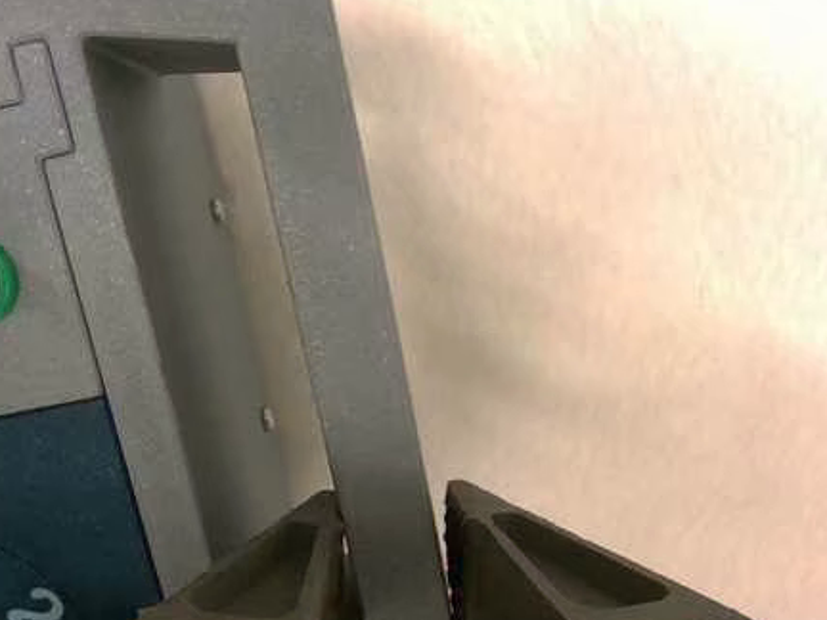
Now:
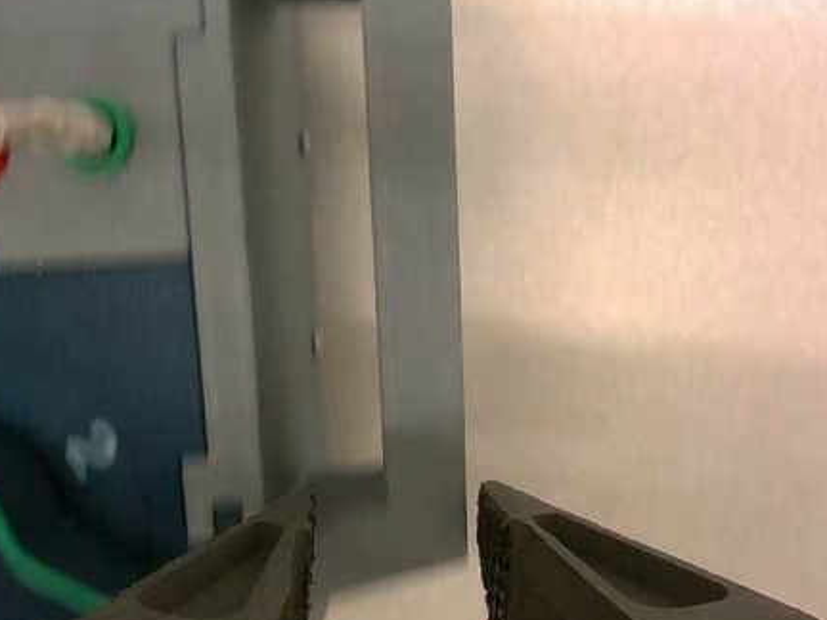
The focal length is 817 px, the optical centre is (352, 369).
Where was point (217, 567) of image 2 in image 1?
on the gripper
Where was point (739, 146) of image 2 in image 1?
out of view
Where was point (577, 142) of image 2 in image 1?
hidden
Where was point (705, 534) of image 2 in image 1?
out of view
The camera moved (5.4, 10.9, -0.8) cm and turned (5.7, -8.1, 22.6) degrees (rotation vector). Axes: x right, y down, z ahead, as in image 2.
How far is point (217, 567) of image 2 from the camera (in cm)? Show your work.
Same point in image 1: it moves with the camera, so can't triangulate
Depth by eye ~ 10.0 cm
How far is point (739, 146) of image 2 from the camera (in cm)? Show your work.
Same point in image 1: out of view, so can't triangulate
Depth by eye ~ 20.9 cm
